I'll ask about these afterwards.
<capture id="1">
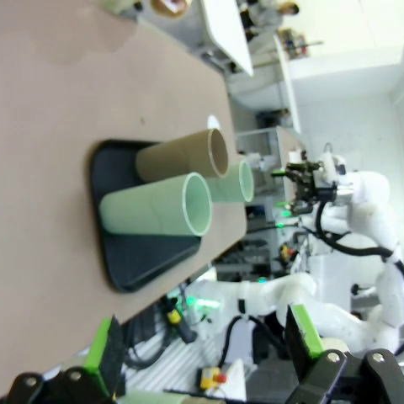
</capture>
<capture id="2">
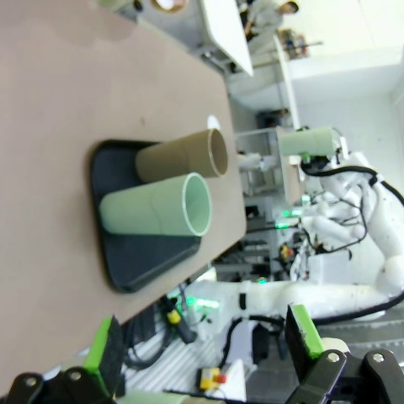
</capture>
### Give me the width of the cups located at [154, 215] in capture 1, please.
7.5 cm wide.

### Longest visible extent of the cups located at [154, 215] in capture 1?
It's about 17.1 cm long.

